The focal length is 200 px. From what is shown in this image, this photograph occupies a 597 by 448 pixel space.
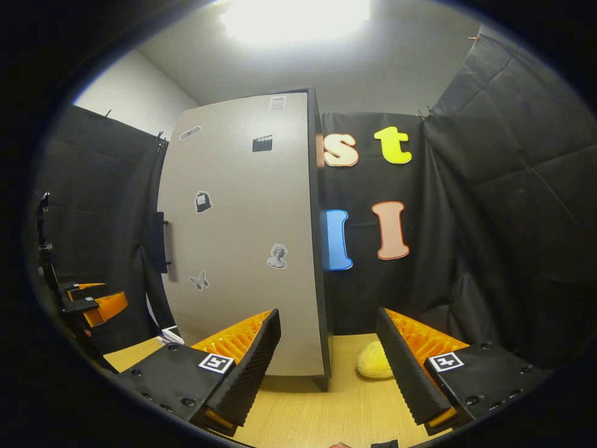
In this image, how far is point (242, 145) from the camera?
37.1 cm

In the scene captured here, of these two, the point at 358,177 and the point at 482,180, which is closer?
the point at 482,180

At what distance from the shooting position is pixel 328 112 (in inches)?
40.48

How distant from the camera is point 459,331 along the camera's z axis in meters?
0.538

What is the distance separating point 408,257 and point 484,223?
41.3cm

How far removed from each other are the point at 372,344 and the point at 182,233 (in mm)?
628

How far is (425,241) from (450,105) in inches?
31.39

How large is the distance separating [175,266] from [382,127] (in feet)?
3.916

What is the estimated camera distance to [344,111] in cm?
104.4

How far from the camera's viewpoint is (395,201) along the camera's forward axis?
873 millimetres

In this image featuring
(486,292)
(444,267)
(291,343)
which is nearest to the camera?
(291,343)

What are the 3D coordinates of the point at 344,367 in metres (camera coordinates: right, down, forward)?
(0.126, 0.523, 0.467)

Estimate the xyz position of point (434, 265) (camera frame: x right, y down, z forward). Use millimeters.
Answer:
(641, 225, 765)

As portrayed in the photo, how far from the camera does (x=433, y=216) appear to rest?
807 mm

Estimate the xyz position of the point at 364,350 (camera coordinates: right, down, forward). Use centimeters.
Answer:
(18.8, 44.7, 47.6)

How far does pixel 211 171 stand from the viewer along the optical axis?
37.0 cm

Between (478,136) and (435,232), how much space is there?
1.836 ft

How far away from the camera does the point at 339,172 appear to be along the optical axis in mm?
939

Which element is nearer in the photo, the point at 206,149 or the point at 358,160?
the point at 206,149

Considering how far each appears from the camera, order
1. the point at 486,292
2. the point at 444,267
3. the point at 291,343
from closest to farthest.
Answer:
the point at 291,343 < the point at 486,292 < the point at 444,267

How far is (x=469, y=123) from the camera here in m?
0.470

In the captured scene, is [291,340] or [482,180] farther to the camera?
[482,180]

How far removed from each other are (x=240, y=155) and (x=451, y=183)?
2.963 ft
